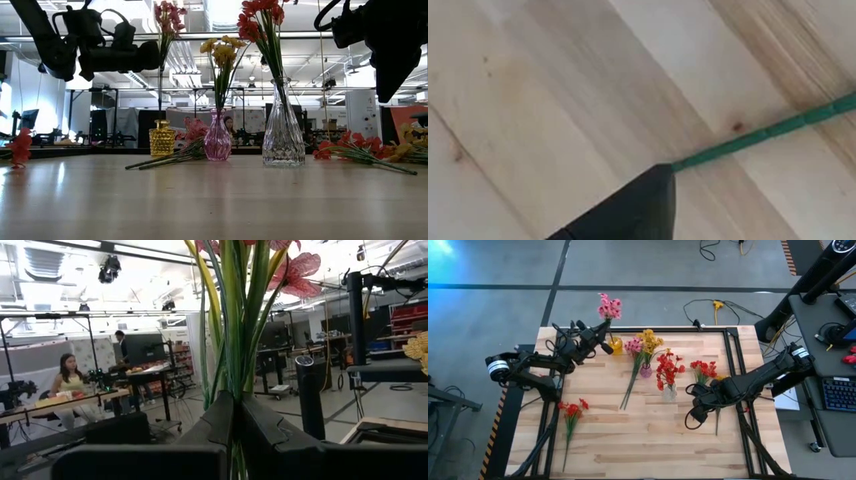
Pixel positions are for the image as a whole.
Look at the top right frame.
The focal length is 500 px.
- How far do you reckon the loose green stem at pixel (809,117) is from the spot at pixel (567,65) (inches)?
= 4.0
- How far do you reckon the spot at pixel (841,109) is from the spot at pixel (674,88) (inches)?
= 2.7
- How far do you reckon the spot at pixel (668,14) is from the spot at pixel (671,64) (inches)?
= 0.8
